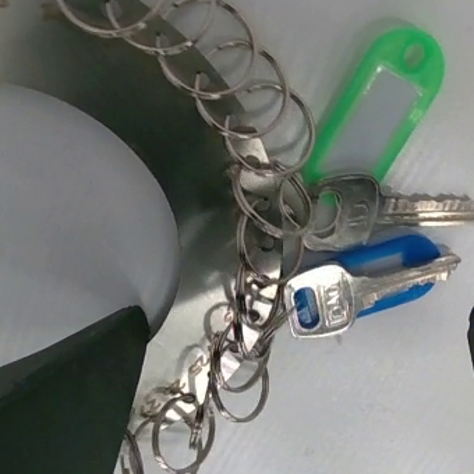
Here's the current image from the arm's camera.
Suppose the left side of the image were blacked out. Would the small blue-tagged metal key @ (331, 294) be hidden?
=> no
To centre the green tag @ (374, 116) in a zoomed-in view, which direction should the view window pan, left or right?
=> right
